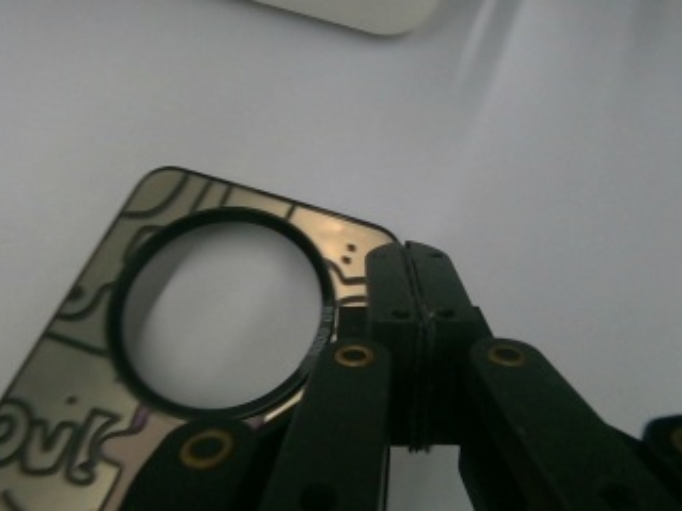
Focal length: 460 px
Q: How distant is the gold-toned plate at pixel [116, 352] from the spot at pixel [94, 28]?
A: 4.9 inches
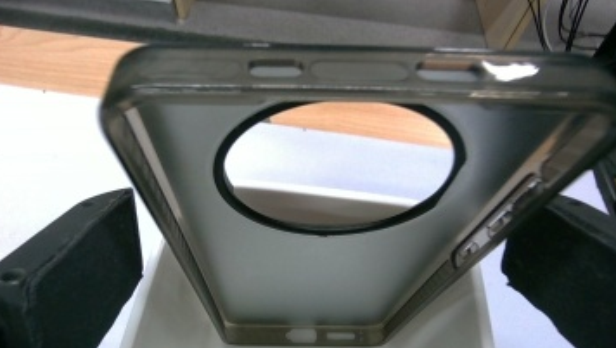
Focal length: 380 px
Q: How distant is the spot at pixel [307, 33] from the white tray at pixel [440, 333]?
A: 53.7 inches
